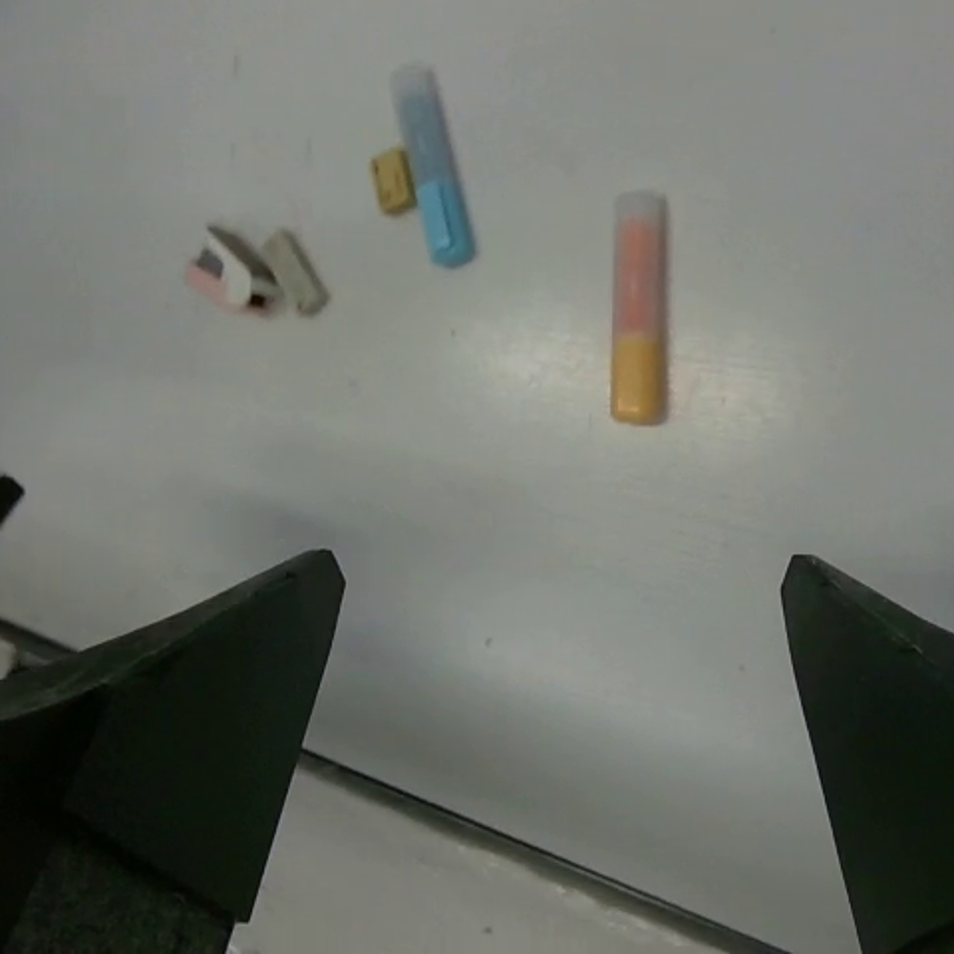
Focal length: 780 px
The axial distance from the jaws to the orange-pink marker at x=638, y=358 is 21.6 centimeters.
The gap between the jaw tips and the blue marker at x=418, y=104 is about 38.4 centimeters.
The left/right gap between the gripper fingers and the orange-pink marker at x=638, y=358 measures 3.0 centimeters right.
